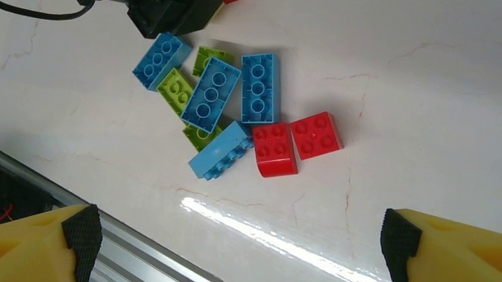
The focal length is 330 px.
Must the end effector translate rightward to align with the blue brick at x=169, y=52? no
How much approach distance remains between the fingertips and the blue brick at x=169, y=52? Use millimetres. 261
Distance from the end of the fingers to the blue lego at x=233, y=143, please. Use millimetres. 198
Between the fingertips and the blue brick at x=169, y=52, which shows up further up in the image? the blue brick at x=169, y=52
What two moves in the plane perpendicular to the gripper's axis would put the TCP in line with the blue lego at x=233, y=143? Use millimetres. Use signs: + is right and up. (-6, -88)
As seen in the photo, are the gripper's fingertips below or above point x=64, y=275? above
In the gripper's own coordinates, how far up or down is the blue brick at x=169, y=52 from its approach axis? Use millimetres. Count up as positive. -30
